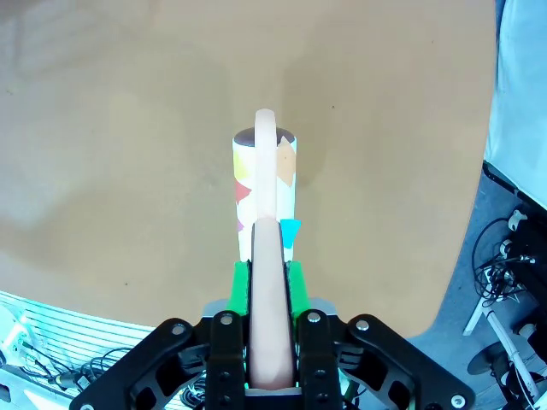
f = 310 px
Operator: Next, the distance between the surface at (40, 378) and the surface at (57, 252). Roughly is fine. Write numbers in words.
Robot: Seventy-two centimetres.
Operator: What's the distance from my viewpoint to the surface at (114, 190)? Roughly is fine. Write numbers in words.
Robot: Thirty-five centimetres.
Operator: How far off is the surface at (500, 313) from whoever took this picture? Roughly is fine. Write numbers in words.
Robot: One hundred sixty-six centimetres.
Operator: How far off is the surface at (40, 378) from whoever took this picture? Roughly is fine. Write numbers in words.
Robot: Seventy centimetres.
